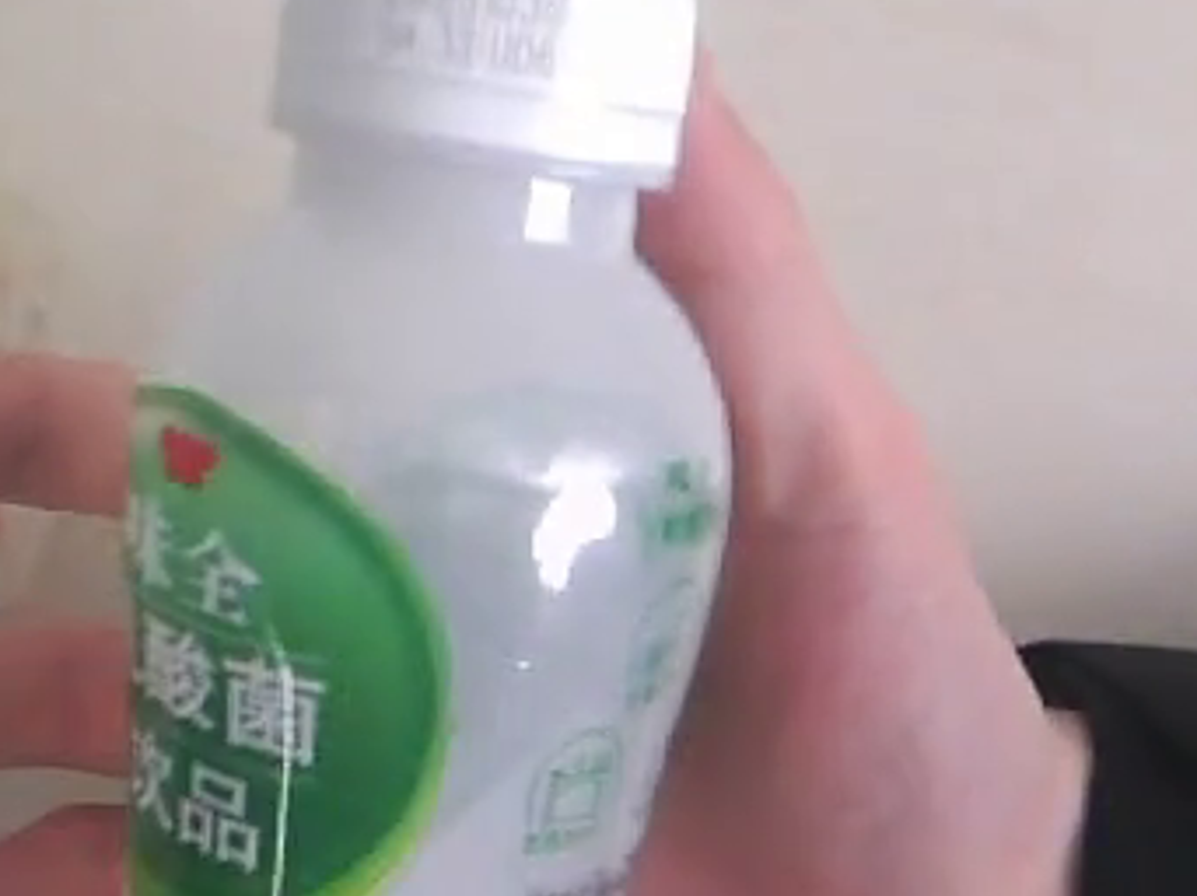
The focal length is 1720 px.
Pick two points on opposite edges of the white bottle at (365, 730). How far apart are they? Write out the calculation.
Real size: about 5.2 cm
Endpoints: (135, 717), (663, 749)
Size in pixels = sqrt((663 - 135)^2 + (749 - 717)^2) = 529 px
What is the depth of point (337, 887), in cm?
16.1
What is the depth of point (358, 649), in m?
0.153
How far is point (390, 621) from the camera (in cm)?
15.1
